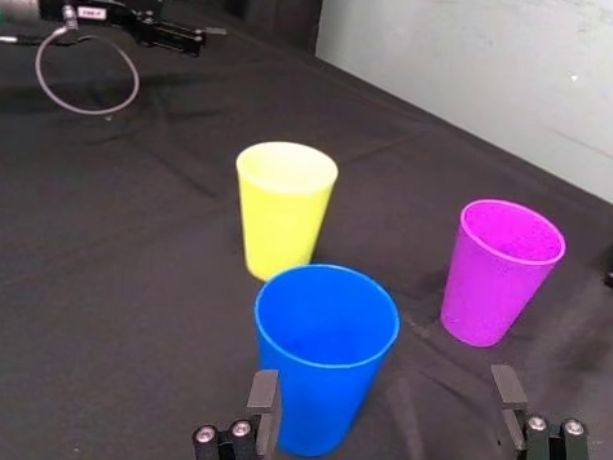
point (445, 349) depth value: 12.7 in
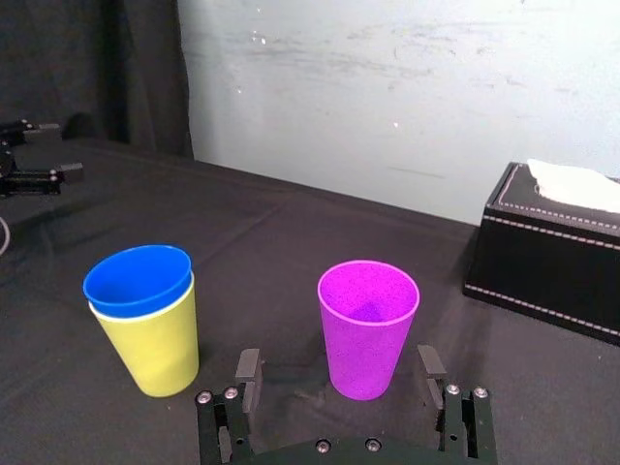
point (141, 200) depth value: 21.7 in
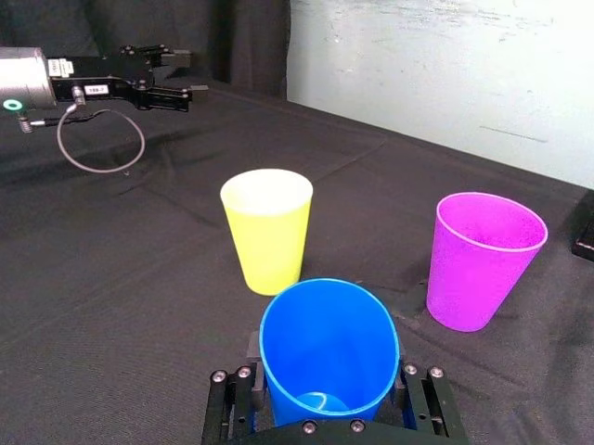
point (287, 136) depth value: 21.8 in
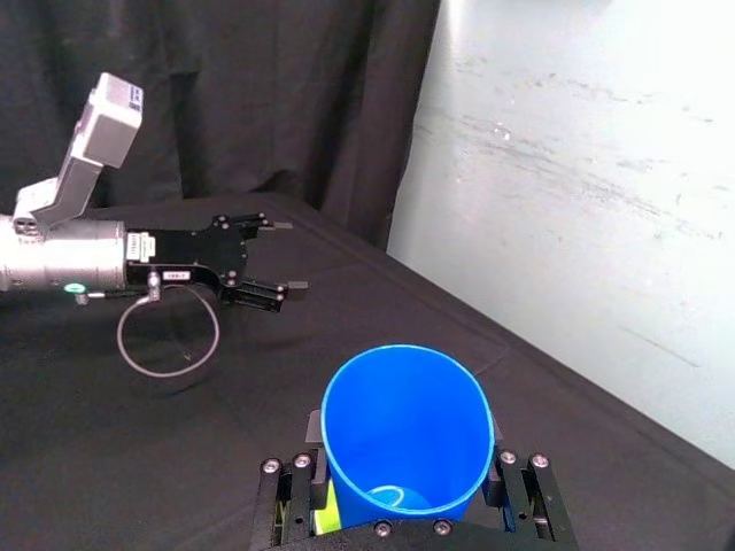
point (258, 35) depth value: 29.4 in
